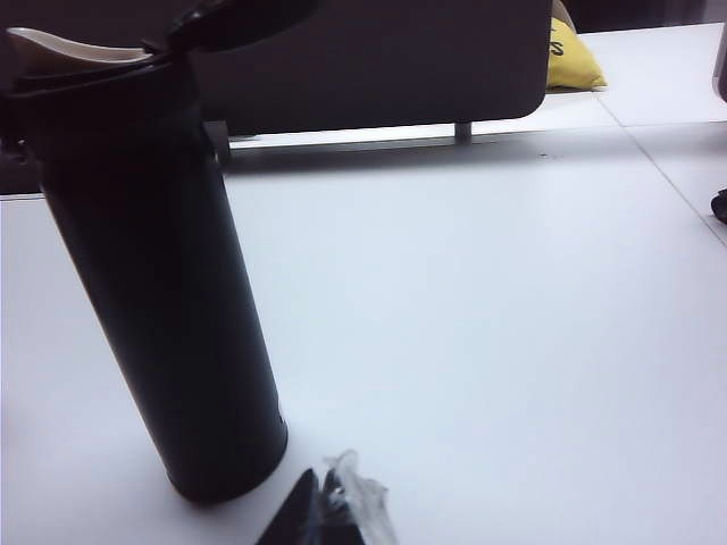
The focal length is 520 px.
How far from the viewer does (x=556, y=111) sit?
30.01 inches

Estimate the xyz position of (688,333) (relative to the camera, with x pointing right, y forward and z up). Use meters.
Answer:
(0.204, 0.332, -0.040)

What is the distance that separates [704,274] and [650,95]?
0.50m

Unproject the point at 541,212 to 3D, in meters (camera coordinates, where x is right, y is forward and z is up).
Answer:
(0.164, 0.497, 0.056)

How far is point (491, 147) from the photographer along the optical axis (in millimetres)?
667

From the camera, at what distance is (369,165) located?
656 millimetres

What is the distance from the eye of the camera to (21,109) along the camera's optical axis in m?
0.17

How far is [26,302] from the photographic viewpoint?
1.482 ft

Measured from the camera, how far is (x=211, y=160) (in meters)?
0.20

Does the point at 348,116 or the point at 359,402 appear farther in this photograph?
the point at 348,116

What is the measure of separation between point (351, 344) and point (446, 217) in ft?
0.67

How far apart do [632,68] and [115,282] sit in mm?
994

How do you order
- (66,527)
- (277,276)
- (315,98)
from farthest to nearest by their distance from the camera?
(315,98) > (277,276) > (66,527)

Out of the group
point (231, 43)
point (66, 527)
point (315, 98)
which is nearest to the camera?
point (231, 43)

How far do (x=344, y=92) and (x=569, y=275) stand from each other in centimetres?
41.3

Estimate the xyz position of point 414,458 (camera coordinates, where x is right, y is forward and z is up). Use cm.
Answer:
(2.3, 27.2, -9.8)

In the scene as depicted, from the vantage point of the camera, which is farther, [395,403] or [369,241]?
[369,241]

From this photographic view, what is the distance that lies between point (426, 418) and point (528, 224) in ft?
0.83

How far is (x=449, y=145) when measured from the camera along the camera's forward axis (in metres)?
0.69

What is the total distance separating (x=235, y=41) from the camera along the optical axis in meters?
0.18

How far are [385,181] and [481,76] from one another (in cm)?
18.9

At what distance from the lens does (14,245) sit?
1.827 ft
